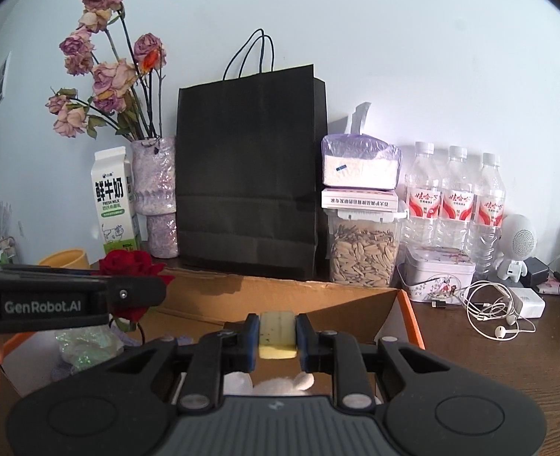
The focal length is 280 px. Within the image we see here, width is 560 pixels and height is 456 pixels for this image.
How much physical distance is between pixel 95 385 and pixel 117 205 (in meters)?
0.503

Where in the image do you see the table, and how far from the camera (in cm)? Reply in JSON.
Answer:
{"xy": [500, 358], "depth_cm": 21.3}

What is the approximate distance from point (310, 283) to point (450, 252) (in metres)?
0.256

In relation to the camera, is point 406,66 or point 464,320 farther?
point 406,66

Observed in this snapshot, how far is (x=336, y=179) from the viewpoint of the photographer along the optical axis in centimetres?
35.1

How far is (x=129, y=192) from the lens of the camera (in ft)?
1.570

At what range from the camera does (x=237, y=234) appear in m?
0.451

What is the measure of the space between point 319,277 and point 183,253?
257mm

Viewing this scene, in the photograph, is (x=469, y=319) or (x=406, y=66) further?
(x=406, y=66)

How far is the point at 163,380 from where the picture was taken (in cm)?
6.4

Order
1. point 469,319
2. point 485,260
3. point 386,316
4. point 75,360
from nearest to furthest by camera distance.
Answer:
point 75,360 < point 386,316 < point 469,319 < point 485,260

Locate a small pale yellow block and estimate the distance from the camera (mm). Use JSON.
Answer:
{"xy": [276, 334], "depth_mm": 124}

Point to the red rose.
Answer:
(127, 266)

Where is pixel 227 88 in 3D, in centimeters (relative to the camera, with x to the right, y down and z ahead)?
(-8.4, -23.0, 40.6)

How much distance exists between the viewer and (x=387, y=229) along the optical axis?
36.6 centimetres

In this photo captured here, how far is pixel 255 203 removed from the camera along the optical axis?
42.9cm

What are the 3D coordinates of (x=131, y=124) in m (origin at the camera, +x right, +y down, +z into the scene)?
(-0.278, -0.202, 0.444)

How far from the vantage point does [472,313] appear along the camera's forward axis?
0.280 metres

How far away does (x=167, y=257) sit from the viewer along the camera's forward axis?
1.714 ft

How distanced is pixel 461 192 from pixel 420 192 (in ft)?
0.246
